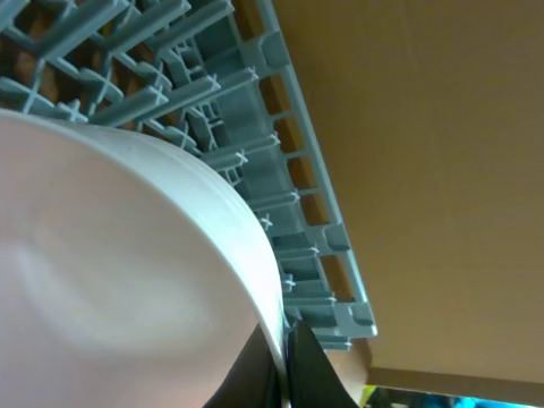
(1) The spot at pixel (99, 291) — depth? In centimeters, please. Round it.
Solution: 14 centimeters.
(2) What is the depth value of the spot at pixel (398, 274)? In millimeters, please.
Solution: 495 millimeters.
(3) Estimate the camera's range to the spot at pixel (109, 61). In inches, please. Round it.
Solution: 11 inches.
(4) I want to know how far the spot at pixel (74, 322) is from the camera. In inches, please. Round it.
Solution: 5 inches.
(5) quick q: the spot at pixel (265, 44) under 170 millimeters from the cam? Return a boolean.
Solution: False
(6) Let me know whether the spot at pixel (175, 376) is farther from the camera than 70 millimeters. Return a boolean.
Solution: True
